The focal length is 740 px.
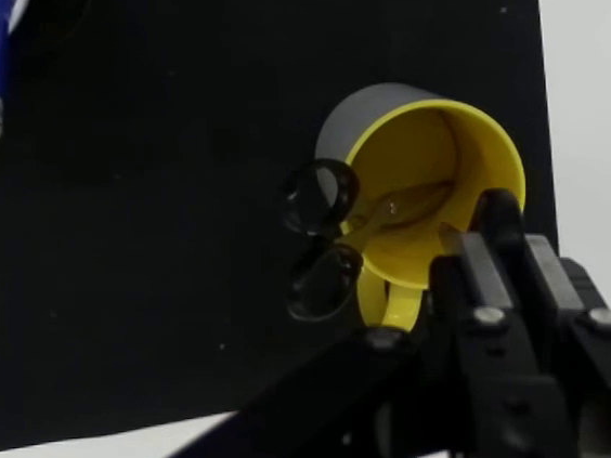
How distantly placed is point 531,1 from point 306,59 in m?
0.124

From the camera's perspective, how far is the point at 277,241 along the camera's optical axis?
414 mm

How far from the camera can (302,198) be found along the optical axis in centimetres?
27.2

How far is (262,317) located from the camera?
1.395 feet

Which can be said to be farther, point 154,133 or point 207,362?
point 207,362

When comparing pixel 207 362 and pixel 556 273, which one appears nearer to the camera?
pixel 556 273

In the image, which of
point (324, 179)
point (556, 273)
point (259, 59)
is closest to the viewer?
point (556, 273)

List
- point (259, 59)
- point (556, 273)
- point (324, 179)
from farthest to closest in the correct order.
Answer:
1. point (259, 59)
2. point (324, 179)
3. point (556, 273)

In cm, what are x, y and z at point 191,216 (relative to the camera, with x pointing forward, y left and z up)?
(40.8, 6.1, 0.7)

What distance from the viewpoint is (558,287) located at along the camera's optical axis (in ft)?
0.453

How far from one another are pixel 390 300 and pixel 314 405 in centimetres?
23.2

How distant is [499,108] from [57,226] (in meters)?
0.247

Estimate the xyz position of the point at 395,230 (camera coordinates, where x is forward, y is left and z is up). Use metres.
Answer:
(0.392, -0.048, 0.000)

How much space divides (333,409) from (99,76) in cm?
32.0

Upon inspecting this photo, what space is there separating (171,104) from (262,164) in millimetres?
57

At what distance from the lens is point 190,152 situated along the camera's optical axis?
1.306 ft

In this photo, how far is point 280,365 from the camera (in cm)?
43.4

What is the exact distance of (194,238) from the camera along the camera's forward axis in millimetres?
411

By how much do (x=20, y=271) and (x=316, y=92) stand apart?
0.613ft

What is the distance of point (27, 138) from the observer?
39.4 cm

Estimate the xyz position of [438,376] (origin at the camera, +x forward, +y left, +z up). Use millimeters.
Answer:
(125, -23, -25)

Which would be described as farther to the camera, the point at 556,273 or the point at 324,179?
the point at 324,179

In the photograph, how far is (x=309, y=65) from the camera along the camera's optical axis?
1.271 ft
